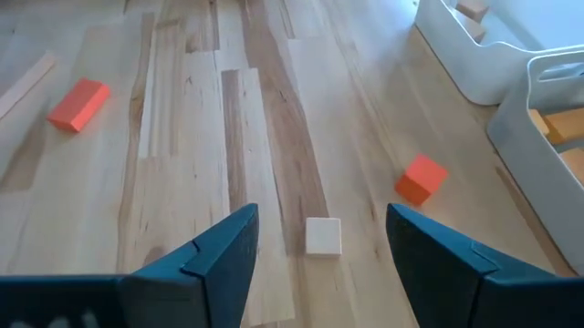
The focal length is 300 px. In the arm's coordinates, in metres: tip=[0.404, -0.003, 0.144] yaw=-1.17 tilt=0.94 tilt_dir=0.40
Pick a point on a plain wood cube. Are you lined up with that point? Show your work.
Plain wood cube: pixel (323, 227)
Spot straight below the gripper: (310, 291)
Error right in the picture ≈ 0.012 m
Error up in the picture ≈ 0.048 m
Picture right, in the arm's axes = (cos(yaw), sin(yaw)) = (cos(-1.17), sin(-1.17)) = (0.390, -0.921)
Picture up, in the arm's axes = (-sin(yaw), cos(yaw)) = (0.921, 0.390)
Move = error right · picture right + error up · picture up = 0.012 · (0.390, -0.921) + 0.048 · (0.921, 0.390) = (0.049, 0.008) m
Target = tip + move = (0.404, -0.003) + (0.049, 0.008) = (0.453, 0.005) m
Length of the move = √(0.049² + 0.008²) = 0.050 m
Lined up (within 0.02 m)? 0.050 ≥ 0.02, so no
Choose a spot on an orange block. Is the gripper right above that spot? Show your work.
Orange block: pixel (69, 117)
Spot straight below the gripper: (310, 291)
Error right in the picture ≈ -0.243 m
Error up in the picture ≈ 0.159 m
Picture right, in the arm's axes = (cos(yaw), sin(yaw)) = (cos(-1.17), sin(-1.17)) = (0.390, -0.921)
Picture up, in the arm's axes = (-sin(yaw), cos(yaw)) = (0.921, 0.390)
Move = error right · picture right + error up · picture up = -0.243 · (0.390, -0.921) + 0.159 · (0.921, 0.390) = (0.052, 0.286) m
Target = tip + move = (0.404, -0.003) + (0.052, 0.286) = (0.456, 0.283) m
Length of the move = √(0.052² + 0.286²) = 0.291 m
Lined up (within 0.02 m)? 0.291 ≥ 0.02, so no
